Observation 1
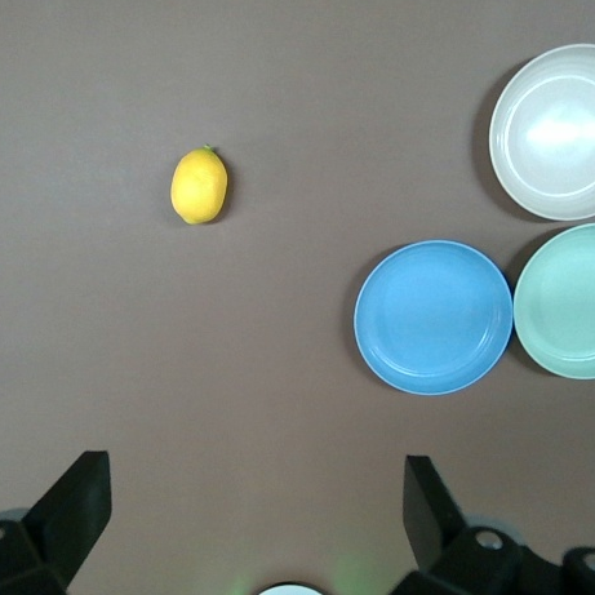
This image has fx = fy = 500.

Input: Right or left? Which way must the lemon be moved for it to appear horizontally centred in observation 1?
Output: right
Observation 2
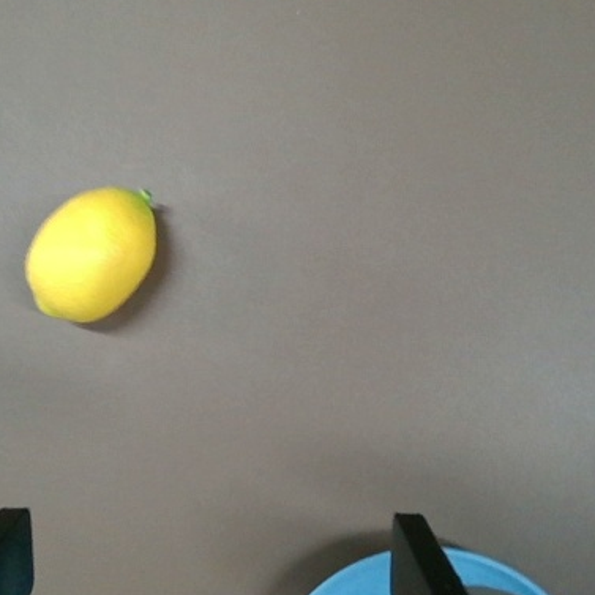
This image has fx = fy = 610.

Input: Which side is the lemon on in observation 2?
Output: left
